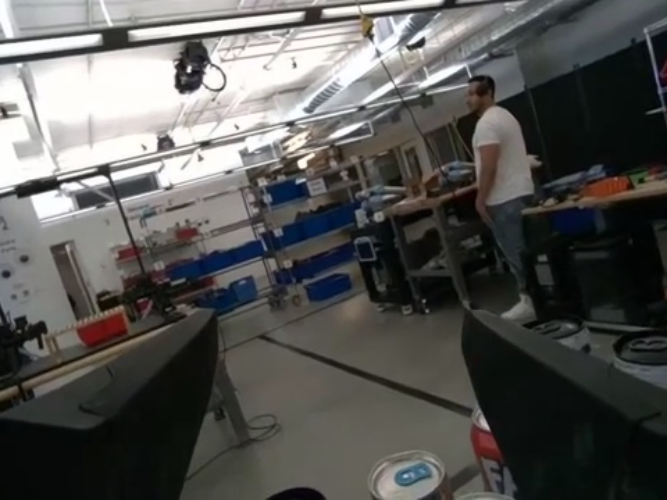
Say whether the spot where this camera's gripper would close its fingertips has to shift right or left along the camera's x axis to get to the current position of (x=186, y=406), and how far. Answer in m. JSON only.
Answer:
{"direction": "left", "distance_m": 0.032}

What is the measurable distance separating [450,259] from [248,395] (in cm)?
183.8

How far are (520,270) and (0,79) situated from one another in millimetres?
4029

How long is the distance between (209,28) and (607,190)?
2.534 metres

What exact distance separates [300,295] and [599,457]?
16.718 feet

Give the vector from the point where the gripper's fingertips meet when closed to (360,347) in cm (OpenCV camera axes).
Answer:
(19.9, 73.7, 337.7)

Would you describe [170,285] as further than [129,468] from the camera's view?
Yes

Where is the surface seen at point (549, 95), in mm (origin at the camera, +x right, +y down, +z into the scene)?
(1892, -1361, 4049)

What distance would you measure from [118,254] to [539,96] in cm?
415.5

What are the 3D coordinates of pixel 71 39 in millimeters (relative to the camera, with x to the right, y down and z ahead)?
(-1389, -1116, 2299)

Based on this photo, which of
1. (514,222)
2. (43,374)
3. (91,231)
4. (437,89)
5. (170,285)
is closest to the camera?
(43,374)

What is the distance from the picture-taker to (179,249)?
4624mm

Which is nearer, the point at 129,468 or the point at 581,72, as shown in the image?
the point at 129,468

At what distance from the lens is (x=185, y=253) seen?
464.1 cm

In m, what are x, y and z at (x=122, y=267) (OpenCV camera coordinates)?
(-2.029, 0.167, 4.213)

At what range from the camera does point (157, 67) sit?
149.99 inches

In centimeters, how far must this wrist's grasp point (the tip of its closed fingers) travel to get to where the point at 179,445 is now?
4.6

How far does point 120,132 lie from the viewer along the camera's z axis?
4.585 metres

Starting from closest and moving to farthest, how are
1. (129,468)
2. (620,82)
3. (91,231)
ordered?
(129,468) → (620,82) → (91,231)

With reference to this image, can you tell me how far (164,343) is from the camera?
0.079 meters

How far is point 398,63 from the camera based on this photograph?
15.936 ft

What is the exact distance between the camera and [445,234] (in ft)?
11.591

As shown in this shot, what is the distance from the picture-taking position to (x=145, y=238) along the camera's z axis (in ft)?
14.679

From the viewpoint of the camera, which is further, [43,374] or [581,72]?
[581,72]

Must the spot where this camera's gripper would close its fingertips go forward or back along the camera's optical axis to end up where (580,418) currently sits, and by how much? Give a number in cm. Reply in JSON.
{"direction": "back", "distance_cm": 3.8}

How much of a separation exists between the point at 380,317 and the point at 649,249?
2065 mm

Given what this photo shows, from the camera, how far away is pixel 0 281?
355.7 cm
